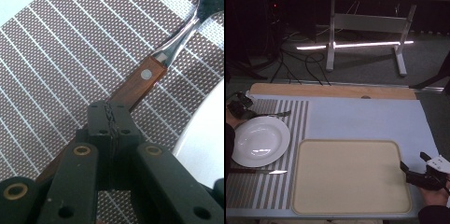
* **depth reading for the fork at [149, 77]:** 12 cm.
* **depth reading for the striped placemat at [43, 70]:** 13 cm.
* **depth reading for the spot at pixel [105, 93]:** 12 cm.
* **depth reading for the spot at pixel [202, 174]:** 8 cm.
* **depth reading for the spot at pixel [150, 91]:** 12 cm.
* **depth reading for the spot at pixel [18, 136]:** 12 cm.
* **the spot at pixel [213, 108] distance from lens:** 8 cm.
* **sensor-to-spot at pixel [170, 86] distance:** 12 cm.
